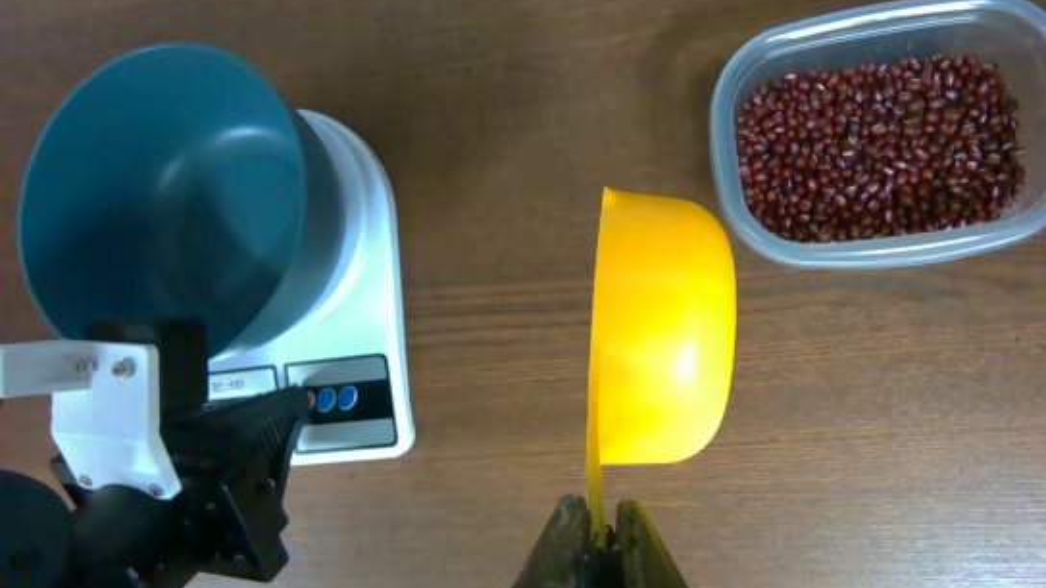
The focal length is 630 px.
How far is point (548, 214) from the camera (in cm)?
38.6
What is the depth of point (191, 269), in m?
0.375
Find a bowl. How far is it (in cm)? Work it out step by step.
Location: (989, 24)
Edge pixels: (878, 6), (919, 265)
Apparent size = √((919 - 878)² + (265 - 6)²) = 262 px
Physical size ≈ 12.4 cm
Distance = focal length · physical size / apparent size = 630 · 12.4 / 262 = 29.8 cm
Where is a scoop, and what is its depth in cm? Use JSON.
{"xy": [664, 271], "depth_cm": 10.0}
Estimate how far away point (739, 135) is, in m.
0.322
